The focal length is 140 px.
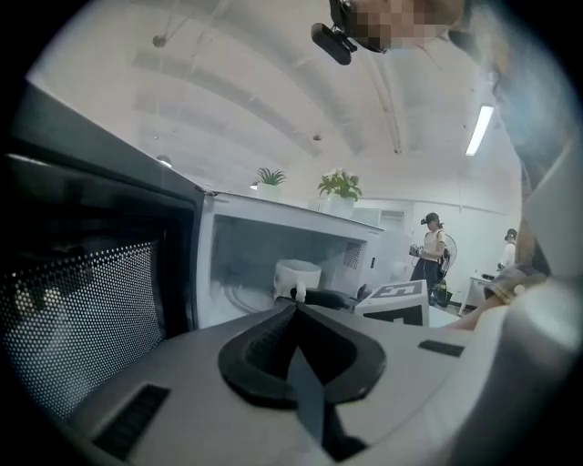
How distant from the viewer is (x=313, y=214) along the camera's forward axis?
0.707 feet

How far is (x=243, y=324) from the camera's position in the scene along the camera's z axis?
6.9 cm

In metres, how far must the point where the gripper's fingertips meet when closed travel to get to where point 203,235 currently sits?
0.150

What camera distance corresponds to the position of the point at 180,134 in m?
2.848

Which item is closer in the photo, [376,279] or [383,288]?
[383,288]

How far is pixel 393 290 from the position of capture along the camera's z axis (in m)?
0.124

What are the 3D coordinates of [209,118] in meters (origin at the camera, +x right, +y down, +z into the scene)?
(-2.175, -3.034, 2.635)

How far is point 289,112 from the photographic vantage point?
256.2 cm

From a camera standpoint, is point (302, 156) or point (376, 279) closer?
point (376, 279)

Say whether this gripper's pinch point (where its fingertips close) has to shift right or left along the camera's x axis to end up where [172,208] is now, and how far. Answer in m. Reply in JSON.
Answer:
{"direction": "left", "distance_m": 0.113}

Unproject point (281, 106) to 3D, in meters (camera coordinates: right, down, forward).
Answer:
(-0.270, -2.872, 2.429)

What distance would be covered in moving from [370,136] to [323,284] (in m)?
3.757

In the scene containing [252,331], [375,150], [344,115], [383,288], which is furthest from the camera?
[375,150]

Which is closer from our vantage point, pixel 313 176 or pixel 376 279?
pixel 376 279

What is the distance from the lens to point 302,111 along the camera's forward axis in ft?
8.133

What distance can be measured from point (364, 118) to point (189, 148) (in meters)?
5.132

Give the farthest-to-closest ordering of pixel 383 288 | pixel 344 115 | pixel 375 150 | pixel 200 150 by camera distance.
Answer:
pixel 200 150 > pixel 375 150 > pixel 344 115 > pixel 383 288

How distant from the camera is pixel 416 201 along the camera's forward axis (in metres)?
2.574

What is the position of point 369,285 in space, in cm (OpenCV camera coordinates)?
(10.5, 7.0, 16.8)

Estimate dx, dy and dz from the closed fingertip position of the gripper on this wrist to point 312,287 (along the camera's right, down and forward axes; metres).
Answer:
(0.031, 0.051, 0.148)

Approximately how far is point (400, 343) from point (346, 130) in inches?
150.66

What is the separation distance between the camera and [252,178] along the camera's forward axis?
5.509 meters

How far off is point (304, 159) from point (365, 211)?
2.721 metres

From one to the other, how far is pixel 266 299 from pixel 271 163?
5248 mm

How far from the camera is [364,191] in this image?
10.921 ft

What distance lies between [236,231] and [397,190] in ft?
12.382

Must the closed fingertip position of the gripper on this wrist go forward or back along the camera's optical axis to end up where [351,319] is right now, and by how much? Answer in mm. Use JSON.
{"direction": "back", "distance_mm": 38}
